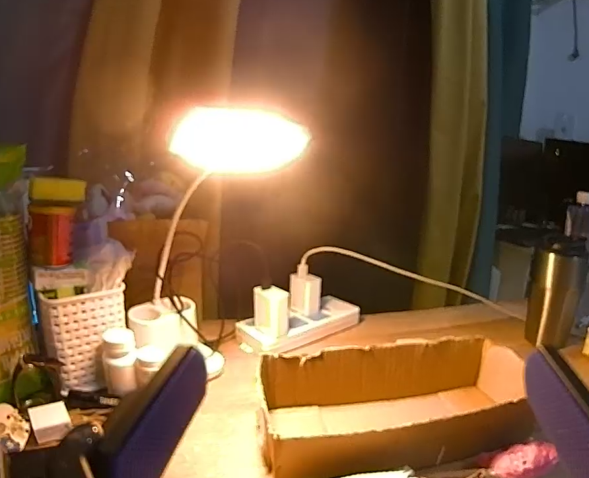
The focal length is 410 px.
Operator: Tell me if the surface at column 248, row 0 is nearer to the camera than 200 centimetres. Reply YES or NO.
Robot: YES.
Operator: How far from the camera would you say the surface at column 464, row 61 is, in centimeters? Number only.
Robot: 98.3
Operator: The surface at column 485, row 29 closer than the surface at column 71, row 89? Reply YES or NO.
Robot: NO.
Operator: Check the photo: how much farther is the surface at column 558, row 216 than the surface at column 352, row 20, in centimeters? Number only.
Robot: 51.5
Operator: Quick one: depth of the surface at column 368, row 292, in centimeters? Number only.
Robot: 113.3
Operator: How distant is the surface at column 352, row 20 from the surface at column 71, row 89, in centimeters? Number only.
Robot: 89.4
